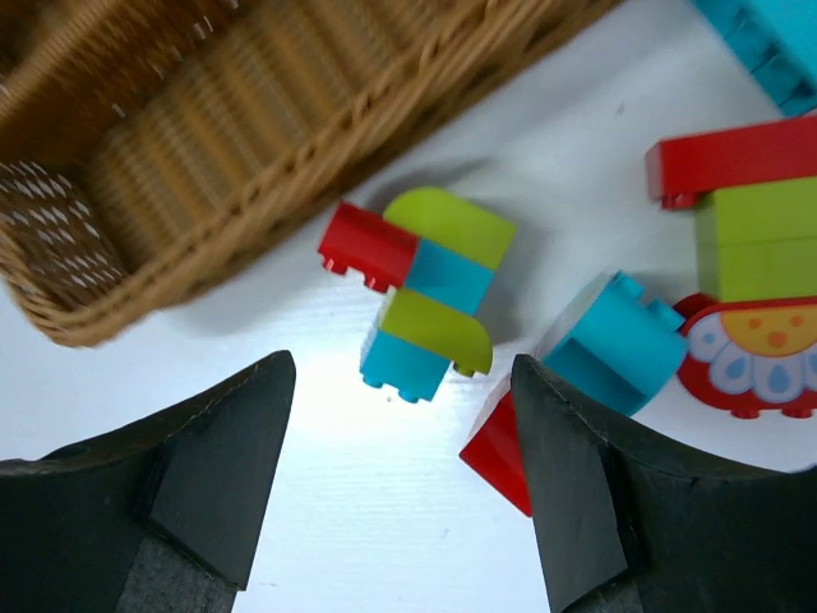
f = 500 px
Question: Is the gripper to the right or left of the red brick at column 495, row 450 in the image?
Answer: left

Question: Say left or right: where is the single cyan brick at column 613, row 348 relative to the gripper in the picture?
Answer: right

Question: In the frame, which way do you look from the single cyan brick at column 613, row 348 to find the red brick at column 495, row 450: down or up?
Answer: down

